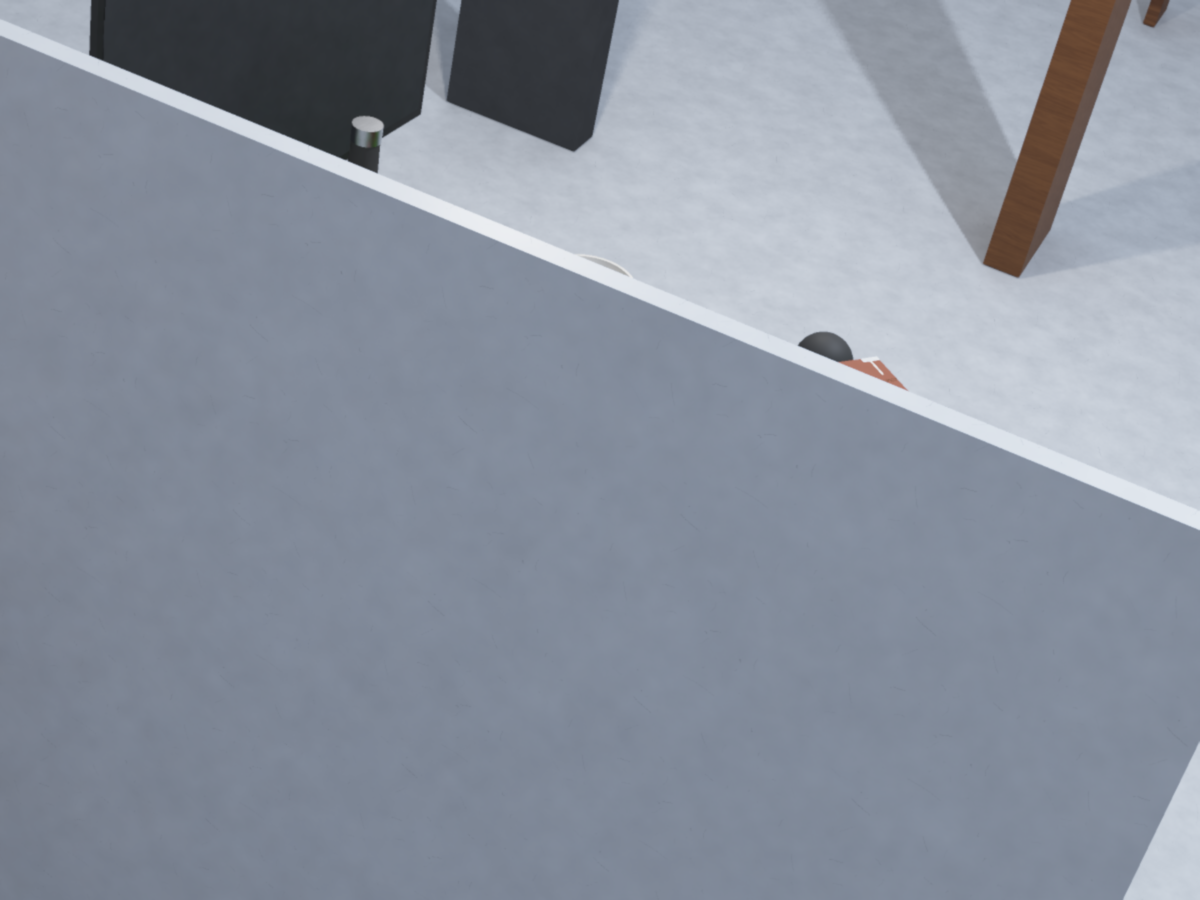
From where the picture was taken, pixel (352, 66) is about 226 cm away.
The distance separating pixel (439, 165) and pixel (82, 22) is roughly 83 cm.
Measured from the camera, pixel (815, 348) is 228 cm away.
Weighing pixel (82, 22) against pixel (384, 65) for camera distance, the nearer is pixel (384, 65).
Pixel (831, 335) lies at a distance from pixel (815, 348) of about 3 cm.
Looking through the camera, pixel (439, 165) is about 404 cm away.
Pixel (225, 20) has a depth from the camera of 201 cm.
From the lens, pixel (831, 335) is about 229 cm away.
